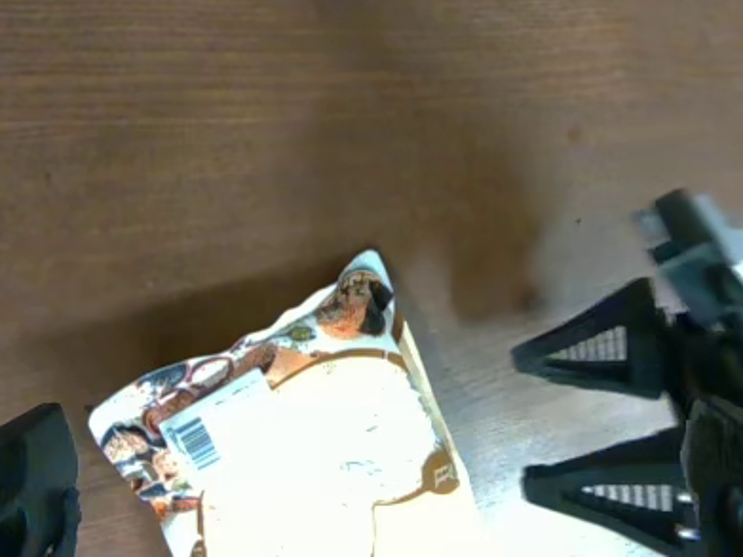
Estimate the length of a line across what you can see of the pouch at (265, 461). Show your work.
True span ~ 14.3 cm
Edges: (150, 506), (432, 397)
Span in the image = sqrt((432 - 150)**2 + (506 - 397)**2) = 302 px
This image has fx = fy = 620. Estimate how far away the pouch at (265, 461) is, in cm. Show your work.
Distance from the camera = focal length * true span / span in the image = 620 * 14.3 / 302 = 29.4 cm
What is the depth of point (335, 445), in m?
0.301
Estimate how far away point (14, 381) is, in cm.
27.2
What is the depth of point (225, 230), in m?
0.302
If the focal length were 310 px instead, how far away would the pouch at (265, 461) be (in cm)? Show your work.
Distance from the camera = focal length * true span / span in the image = 310 * 14.3 / 302 = 14.7 cm
